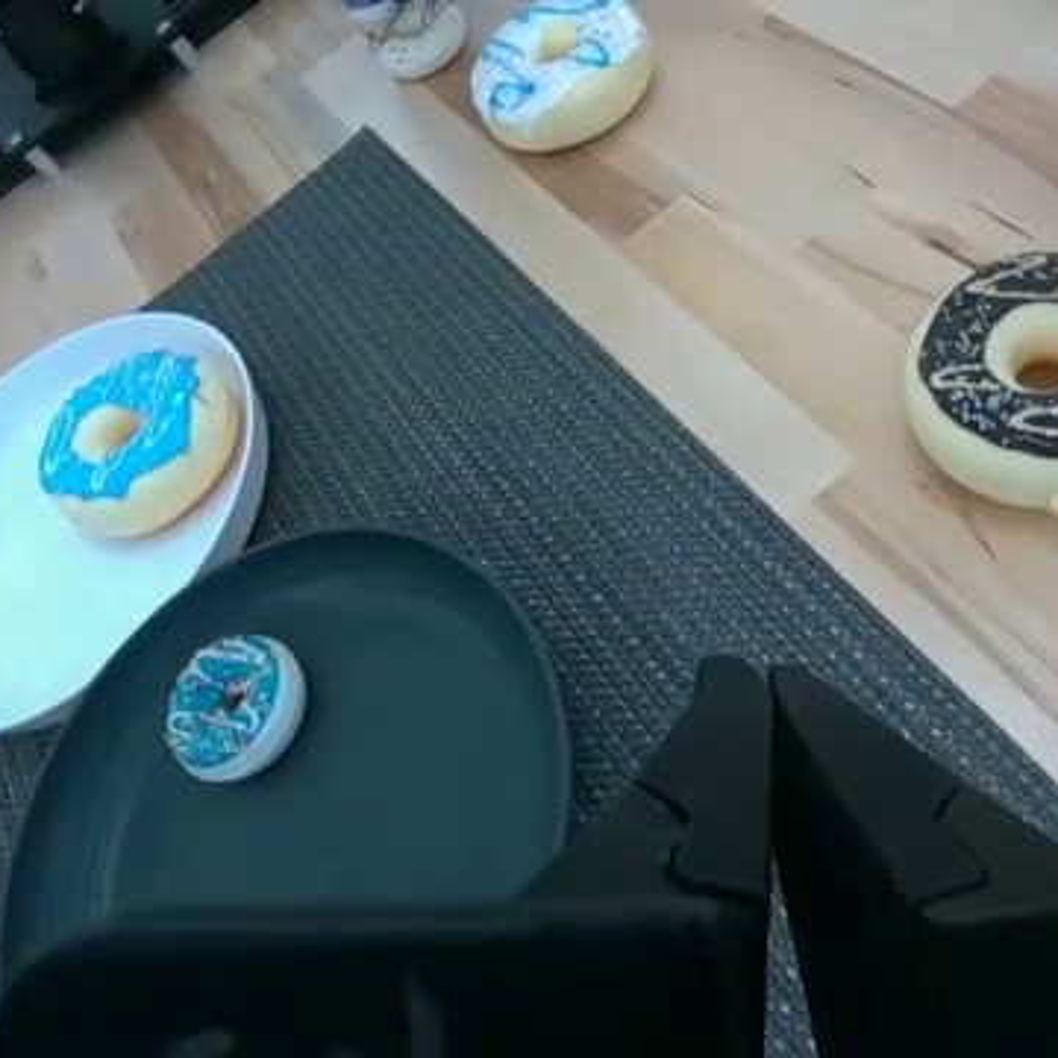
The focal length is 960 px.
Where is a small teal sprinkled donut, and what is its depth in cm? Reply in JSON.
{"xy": [236, 706], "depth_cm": 31.7}
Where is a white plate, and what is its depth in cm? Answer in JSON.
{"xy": [1, 603], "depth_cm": 39.7}
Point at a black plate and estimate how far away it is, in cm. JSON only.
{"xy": [407, 809], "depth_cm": 29.3}
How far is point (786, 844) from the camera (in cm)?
9.0
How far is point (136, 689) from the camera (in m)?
0.333
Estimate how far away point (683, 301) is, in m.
0.366
